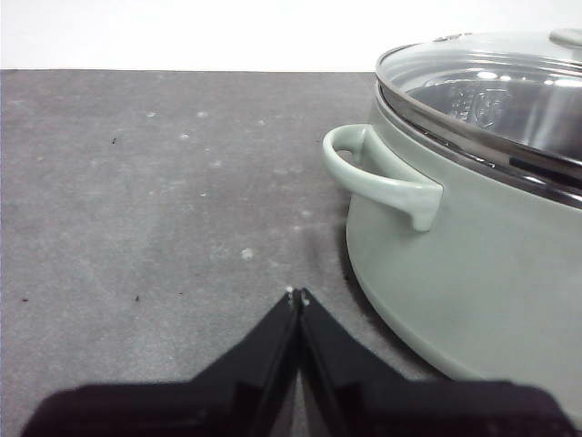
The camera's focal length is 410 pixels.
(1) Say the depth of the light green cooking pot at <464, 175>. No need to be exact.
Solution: About 172 mm.
